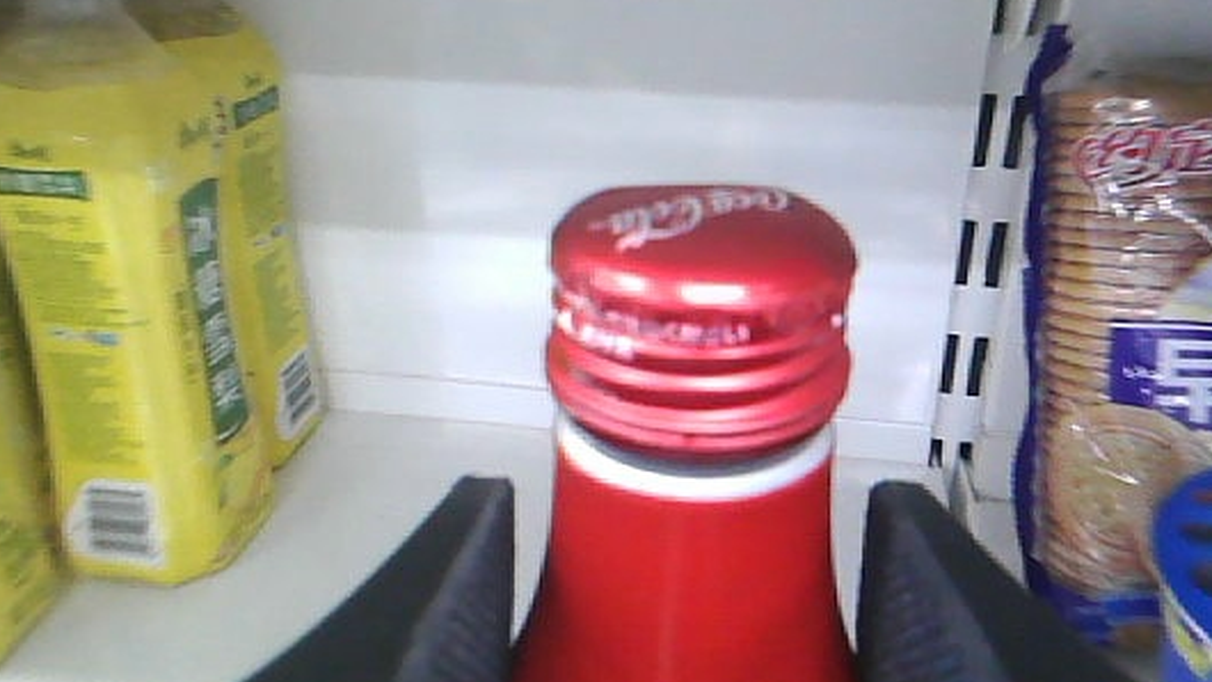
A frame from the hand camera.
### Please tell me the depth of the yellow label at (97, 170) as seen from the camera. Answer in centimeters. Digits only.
32.9

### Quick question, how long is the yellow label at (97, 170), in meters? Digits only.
0.165

